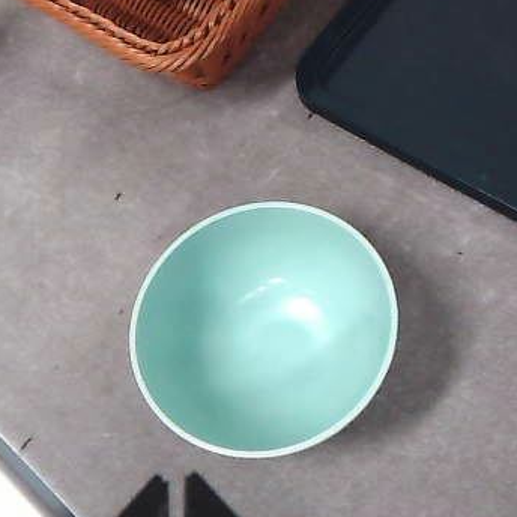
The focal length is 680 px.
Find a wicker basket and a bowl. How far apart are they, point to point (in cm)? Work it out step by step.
Wicker basket: pixel (193, 36), depth ~ 35.5 cm
Bowl: pixel (266, 313), depth ~ 35.4 cm
Gap in the image plane ~ 15.0 cm
Depth gap = 35.5 - 35.4 = 0.1 cm
Distance = sqrt(gap in the image plane**2 + depth gap**2) = sqrt(15.0**2 + 0.1**2) = 15.0 cm
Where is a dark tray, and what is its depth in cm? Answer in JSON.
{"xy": [499, 81], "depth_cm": 35.3}
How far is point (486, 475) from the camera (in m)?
0.299
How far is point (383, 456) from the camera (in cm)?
31.6
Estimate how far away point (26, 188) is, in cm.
44.2
